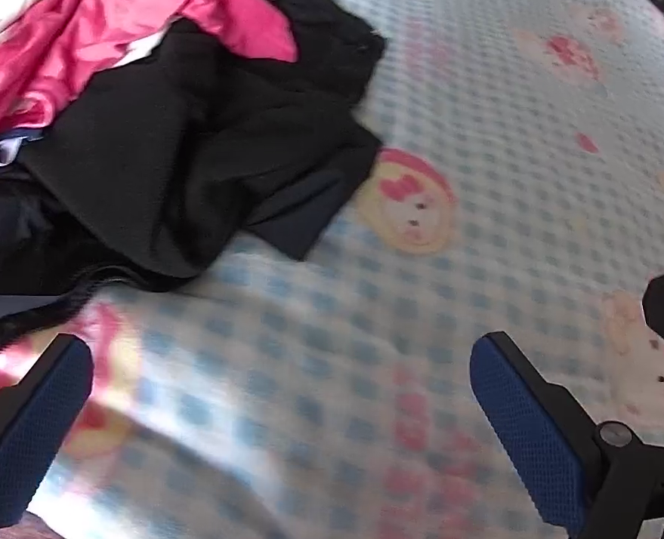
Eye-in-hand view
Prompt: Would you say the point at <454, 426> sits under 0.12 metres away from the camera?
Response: No

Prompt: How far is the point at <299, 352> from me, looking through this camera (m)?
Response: 0.276 metres

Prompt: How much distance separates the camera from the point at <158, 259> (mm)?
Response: 269 millimetres

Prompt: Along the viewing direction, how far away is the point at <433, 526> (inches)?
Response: 9.5 inches

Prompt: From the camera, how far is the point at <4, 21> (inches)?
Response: 10.5 inches

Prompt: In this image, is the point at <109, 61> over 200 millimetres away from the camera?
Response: Yes

